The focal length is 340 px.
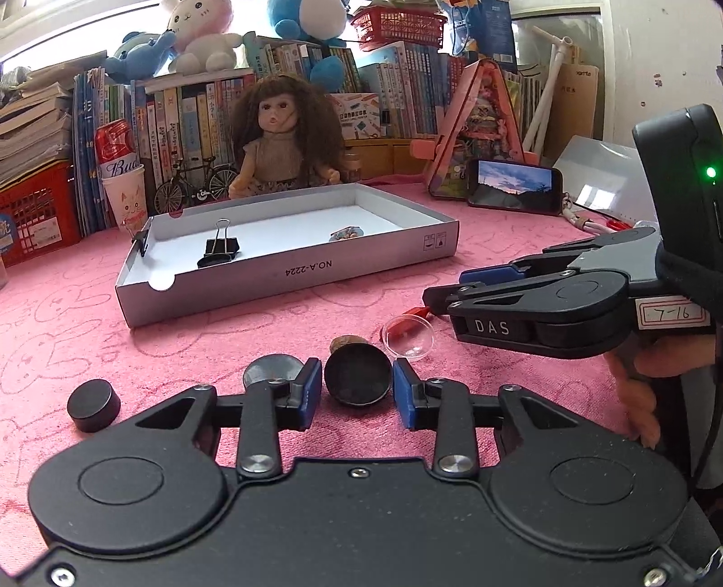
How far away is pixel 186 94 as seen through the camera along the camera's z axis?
48.9cm

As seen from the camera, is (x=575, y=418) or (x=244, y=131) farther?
(x=244, y=131)

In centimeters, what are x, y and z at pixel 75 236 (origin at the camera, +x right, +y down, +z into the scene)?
(-49.5, -8.4, 42.8)

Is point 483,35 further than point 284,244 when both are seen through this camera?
Yes

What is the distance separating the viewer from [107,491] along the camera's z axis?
41 millimetres

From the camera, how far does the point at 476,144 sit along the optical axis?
1.656 feet

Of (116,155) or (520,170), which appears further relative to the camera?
(520,170)

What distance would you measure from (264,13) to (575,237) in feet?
2.386

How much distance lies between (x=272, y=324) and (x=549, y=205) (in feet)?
1.557

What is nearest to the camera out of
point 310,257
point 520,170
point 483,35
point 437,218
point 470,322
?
point 470,322

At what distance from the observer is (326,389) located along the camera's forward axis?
163mm

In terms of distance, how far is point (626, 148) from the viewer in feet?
1.715

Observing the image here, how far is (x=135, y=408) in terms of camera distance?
14.5 cm

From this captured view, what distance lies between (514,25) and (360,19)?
528 millimetres

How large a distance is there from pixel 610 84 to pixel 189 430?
918 millimetres

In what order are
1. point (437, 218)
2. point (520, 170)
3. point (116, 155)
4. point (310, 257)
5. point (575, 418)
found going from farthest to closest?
point (520, 170)
point (116, 155)
point (437, 218)
point (310, 257)
point (575, 418)

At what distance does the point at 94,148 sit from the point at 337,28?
1.828 ft

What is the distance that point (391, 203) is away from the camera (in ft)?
1.364

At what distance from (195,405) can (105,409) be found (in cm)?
10.5

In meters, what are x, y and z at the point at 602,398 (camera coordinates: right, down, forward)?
(0.139, 0.065, 0.148)

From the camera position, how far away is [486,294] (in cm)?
15.3

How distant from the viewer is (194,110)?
1.680 feet

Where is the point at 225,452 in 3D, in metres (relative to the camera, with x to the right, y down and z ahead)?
(-0.060, 0.075, 0.129)
